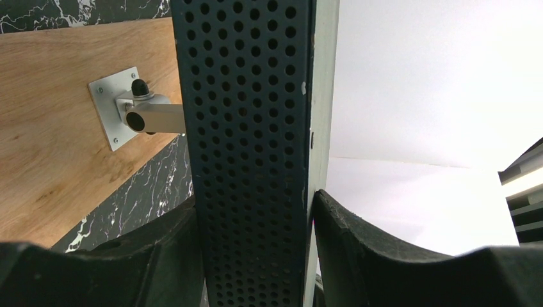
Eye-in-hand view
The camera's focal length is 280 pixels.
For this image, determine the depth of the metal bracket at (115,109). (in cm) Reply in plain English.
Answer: Around 39 cm.
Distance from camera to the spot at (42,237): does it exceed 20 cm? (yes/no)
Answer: yes
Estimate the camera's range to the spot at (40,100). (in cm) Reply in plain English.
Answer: 29 cm, roughly.
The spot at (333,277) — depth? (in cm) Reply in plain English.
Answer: It's 10 cm away.
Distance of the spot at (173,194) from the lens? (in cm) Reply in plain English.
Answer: About 60 cm.
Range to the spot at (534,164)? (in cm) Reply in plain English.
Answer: The depth is 241 cm.
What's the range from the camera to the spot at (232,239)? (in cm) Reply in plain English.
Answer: 11 cm, roughly.
